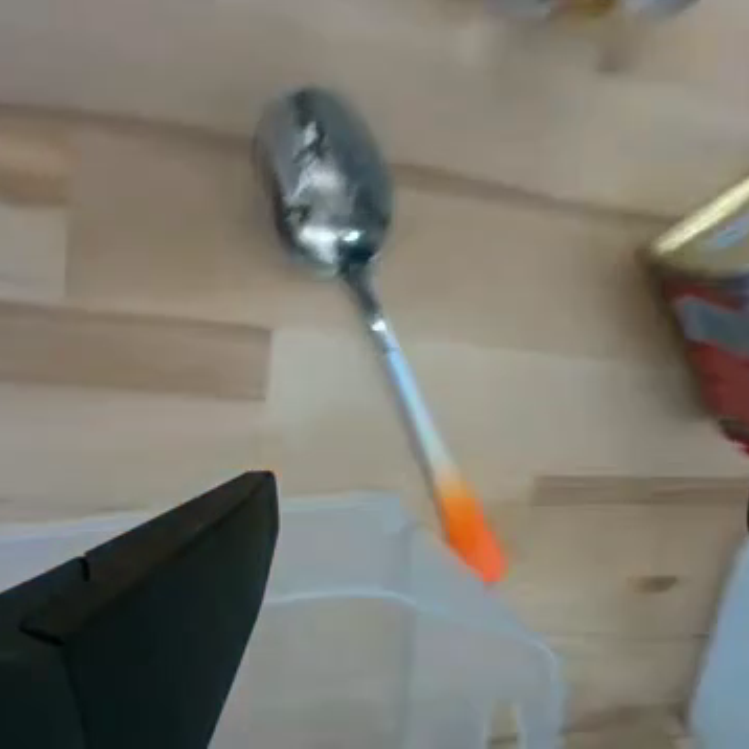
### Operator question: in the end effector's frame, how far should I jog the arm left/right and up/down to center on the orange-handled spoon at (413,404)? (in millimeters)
24 millimeters left and 25 millimeters down

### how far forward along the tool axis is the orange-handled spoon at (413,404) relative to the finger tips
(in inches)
4 inches

